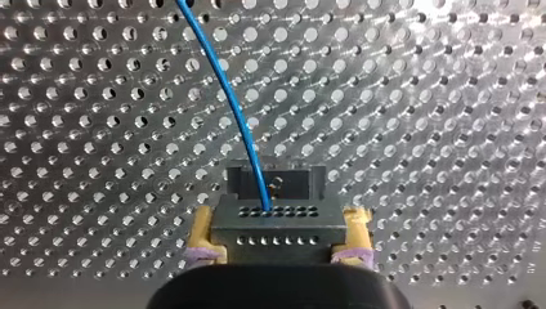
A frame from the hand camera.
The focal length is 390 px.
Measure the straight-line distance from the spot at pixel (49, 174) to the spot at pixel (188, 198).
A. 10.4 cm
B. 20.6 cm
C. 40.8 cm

A.

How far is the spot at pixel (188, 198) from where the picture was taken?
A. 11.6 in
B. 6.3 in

A.

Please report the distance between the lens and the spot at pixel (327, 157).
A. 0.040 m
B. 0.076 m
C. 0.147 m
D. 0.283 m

D.

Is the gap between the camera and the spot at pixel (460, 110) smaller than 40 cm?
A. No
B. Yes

B.

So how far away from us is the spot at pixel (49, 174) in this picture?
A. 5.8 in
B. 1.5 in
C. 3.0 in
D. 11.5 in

D.

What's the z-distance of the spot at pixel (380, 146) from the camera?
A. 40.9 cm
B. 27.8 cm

B.

